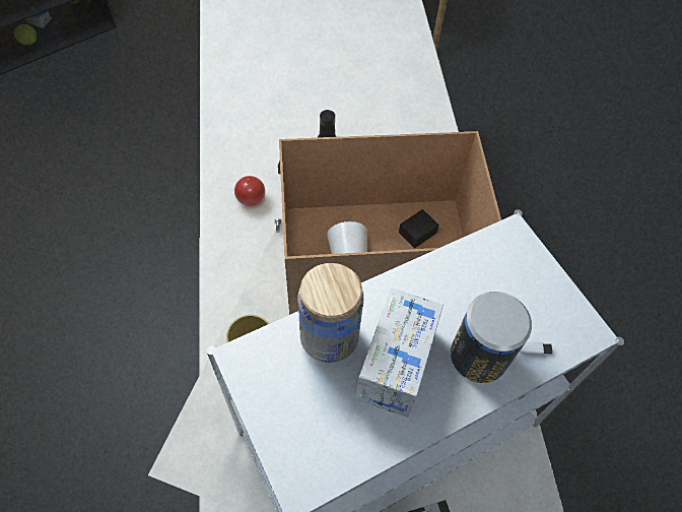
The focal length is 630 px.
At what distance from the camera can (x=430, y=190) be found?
1.34 meters

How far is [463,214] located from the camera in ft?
4.33

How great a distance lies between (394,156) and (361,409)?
24.37 inches

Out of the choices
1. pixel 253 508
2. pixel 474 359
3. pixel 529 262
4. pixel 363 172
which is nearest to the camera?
pixel 474 359

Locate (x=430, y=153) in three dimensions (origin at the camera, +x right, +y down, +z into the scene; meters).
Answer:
(0.178, -0.202, 1.236)

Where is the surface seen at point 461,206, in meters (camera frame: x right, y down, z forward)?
(0.257, -0.105, 1.332)

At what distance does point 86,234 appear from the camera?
2.15 metres

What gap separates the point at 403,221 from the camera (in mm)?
1306

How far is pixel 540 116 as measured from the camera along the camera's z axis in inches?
98.74

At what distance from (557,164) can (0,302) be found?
78.94 inches

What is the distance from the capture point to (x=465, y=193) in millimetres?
1294

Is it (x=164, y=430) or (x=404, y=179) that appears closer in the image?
(x=404, y=179)

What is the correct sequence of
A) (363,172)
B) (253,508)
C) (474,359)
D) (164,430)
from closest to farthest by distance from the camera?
(474,359)
(253,508)
(363,172)
(164,430)

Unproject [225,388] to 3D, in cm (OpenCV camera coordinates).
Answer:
(-16.3, 18.8, 89.3)

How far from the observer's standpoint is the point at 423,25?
5.519ft

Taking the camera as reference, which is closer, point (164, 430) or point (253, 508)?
point (253, 508)

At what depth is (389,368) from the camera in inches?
27.51

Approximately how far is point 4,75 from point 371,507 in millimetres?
2326

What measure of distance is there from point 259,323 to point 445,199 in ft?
1.65

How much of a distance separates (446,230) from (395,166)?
0.616ft

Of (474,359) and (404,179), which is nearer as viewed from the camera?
(474,359)

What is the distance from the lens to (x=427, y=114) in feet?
4.97

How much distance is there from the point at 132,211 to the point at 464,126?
4.239ft
